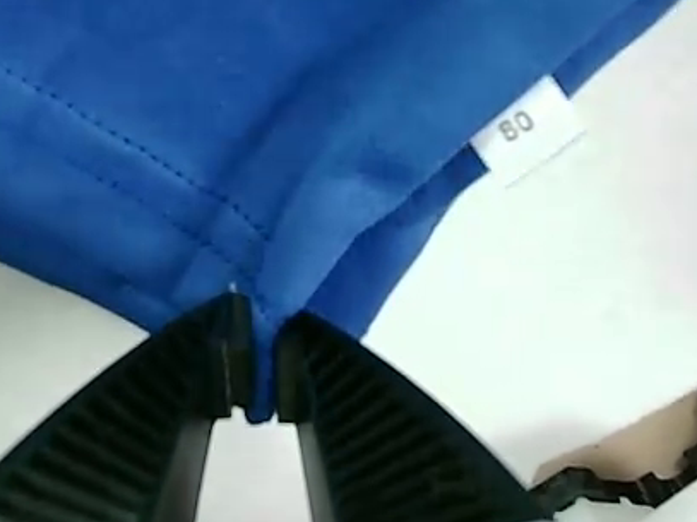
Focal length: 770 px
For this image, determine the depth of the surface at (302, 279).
The distance from the camera to the surface at (302, 279) is 12.7cm.
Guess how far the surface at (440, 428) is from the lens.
Measured from the camera, the surface at (440, 428) is 9.9cm away.
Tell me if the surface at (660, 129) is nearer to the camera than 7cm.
no
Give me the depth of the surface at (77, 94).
The distance between the lens and the surface at (77, 94) is 11.7cm.
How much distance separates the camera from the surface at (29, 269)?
Looking through the camera, the surface at (29, 269) is about 13.2cm away.
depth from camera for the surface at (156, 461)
In camera coordinates, the surface at (156, 461) has a depth of 9.3cm.
